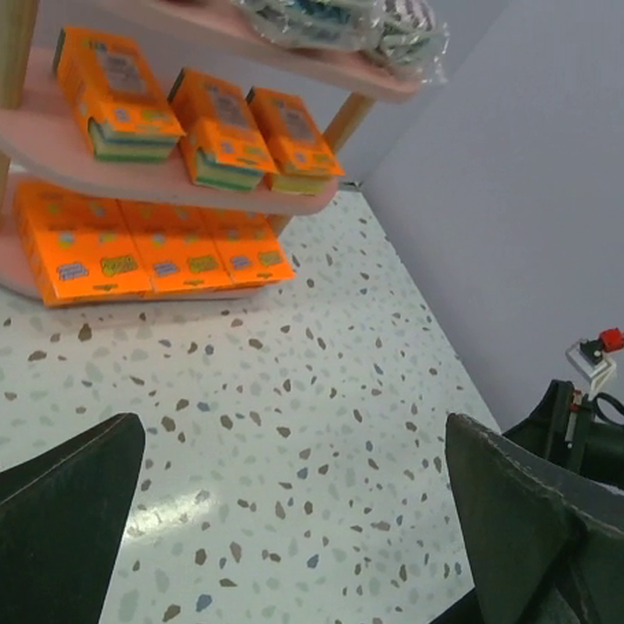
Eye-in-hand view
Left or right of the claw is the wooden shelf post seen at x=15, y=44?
Left!
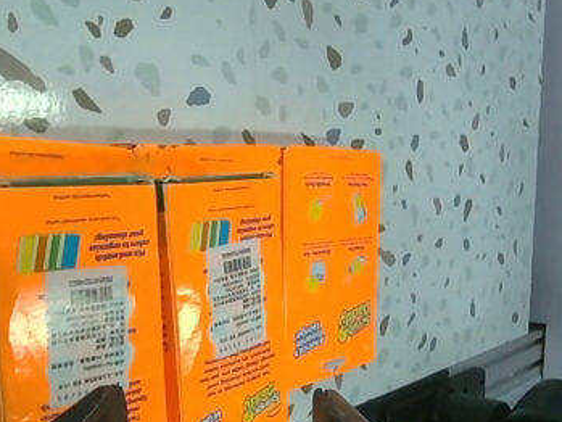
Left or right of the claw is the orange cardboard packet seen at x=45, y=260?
Left!
